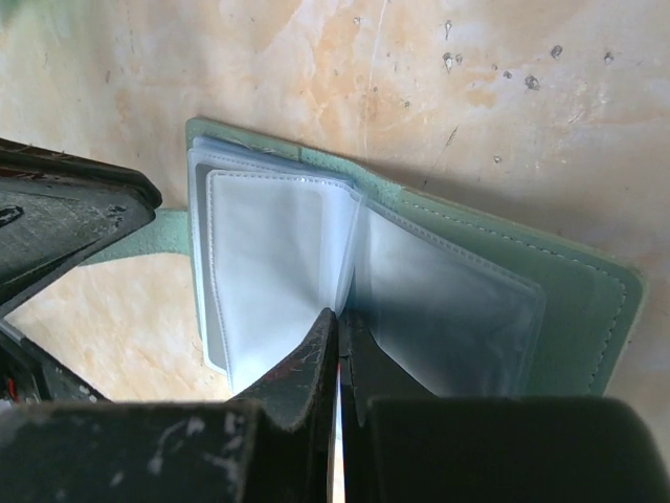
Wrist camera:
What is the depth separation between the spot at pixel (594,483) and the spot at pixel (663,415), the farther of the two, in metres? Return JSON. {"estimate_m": 0.071}
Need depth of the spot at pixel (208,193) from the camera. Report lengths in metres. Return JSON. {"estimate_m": 0.171}
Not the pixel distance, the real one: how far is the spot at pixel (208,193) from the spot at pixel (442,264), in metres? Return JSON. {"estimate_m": 0.094}
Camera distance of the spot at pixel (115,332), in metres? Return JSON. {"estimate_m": 0.290}
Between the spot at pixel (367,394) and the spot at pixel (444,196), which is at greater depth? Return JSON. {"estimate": "spot at pixel (444,196)"}
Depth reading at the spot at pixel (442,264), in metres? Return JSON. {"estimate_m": 0.121}
